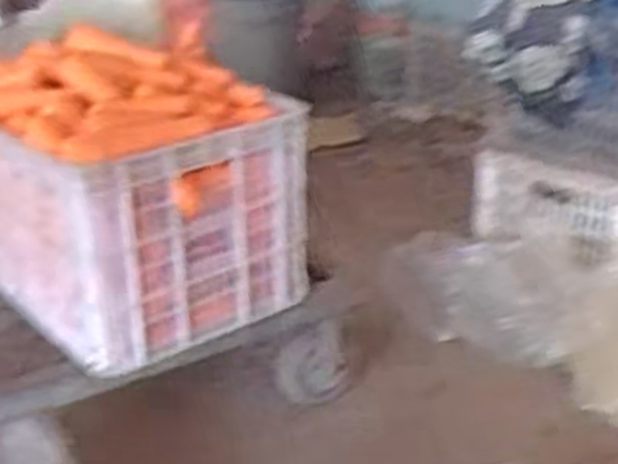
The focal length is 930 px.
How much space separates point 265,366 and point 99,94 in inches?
20.43

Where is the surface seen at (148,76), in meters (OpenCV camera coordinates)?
(-0.217, -0.210, 1.247)

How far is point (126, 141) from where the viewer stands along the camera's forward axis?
3.378ft

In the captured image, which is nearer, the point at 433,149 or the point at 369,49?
the point at 433,149

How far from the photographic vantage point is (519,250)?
159.2 centimetres

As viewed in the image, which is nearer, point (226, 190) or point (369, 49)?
point (226, 190)

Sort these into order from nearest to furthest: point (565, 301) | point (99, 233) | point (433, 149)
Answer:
point (99, 233) < point (565, 301) < point (433, 149)

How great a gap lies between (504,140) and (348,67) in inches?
53.05

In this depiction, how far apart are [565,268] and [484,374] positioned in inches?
8.38

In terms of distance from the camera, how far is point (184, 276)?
1148mm

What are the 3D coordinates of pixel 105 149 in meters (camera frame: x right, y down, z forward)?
(-0.227, -0.092, 1.025)

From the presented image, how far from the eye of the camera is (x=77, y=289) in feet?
3.81

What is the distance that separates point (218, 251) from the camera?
3.890 ft

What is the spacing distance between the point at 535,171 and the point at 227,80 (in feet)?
2.25

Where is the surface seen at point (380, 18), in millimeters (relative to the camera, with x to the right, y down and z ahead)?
(210, -624, 2731)

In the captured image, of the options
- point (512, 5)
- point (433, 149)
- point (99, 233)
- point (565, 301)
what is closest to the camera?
point (99, 233)

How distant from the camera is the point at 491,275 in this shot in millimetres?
1563

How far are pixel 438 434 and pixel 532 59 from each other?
0.60 m

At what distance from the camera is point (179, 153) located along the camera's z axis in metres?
1.07

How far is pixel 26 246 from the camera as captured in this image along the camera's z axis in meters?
1.22

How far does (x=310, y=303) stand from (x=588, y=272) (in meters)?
0.44

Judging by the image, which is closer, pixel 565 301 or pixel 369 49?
pixel 565 301

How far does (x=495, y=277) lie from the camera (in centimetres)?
156.9
